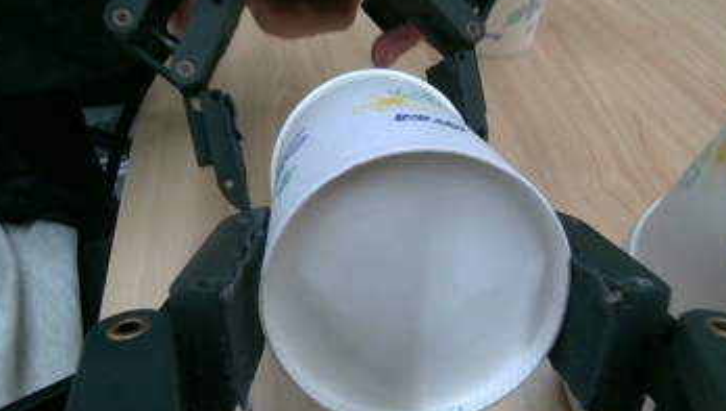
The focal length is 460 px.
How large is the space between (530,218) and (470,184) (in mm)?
12

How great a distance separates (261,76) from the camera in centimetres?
38.2

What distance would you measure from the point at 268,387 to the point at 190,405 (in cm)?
15.9

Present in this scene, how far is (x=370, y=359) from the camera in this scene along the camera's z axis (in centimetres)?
8.2

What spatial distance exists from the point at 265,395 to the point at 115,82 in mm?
298

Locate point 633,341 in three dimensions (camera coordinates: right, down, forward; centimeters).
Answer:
(4.2, 2.1, 7.1)

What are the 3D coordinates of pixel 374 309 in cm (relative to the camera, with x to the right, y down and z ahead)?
(0.2, 1.8, 7.9)

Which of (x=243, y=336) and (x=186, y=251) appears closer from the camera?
(x=243, y=336)

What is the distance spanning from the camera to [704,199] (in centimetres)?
10.2

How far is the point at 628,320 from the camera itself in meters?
0.069

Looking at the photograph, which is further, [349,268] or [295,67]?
[295,67]

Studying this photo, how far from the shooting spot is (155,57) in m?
0.158

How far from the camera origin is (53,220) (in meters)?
0.344

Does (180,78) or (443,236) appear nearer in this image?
(443,236)

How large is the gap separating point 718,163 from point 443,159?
2.82 inches

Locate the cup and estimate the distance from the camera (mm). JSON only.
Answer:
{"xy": [409, 301], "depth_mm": 79}

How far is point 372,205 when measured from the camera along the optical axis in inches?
2.91

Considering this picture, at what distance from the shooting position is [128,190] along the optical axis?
1.059ft
